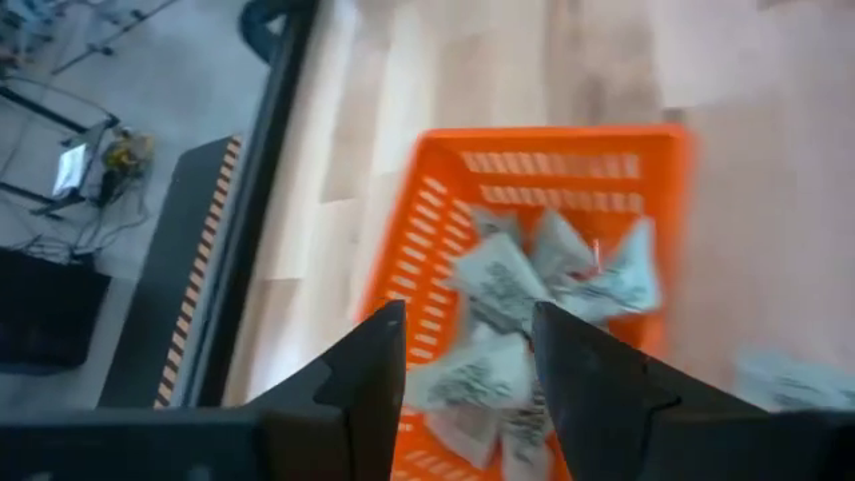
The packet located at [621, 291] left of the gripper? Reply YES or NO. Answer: NO.
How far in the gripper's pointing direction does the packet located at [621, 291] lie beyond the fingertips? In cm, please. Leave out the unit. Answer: 3.4
